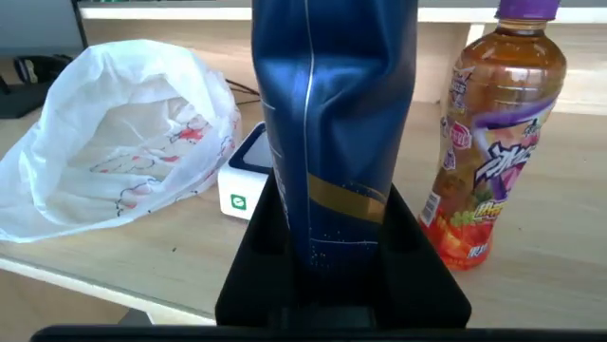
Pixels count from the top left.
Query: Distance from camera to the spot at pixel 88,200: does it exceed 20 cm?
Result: yes
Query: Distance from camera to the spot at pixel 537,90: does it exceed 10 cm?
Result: yes
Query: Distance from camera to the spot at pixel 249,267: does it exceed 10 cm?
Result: no
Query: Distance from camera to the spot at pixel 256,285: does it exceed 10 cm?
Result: no
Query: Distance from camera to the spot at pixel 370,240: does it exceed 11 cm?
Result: no
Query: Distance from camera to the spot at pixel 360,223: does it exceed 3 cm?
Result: yes
